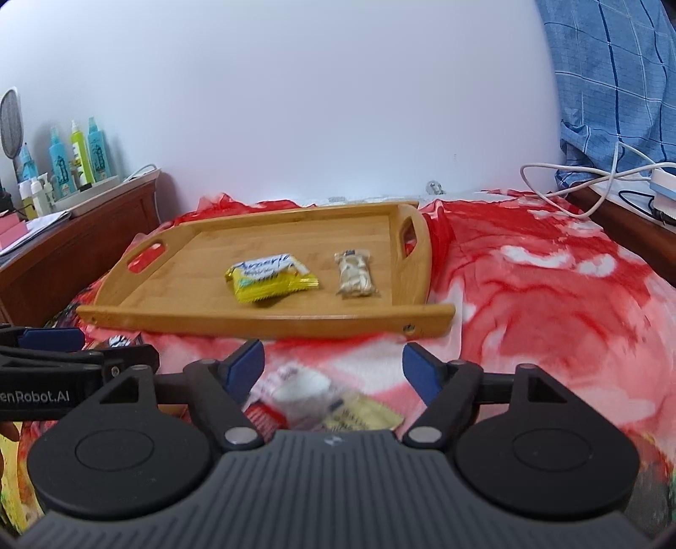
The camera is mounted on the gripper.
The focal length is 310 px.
From this vantage point, how far off is the bamboo tray at (296, 237)?
Approx. 40.2 cm.
Give the range difference of point (370, 58) relative to point (302, 228).
Approx. 11.1 cm.
Between the yellow snack packet at (271, 278) and point (208, 198), which is at greater depth?
Point (208, 198).
I want to know how far point (521, 205) is from the camera.
Approx. 49.8 cm.
Which of point (106, 212) and point (515, 492) is at the front, depth-wise?
Point (515, 492).
the depth at point (440, 70)?
Approx. 52.6 cm.
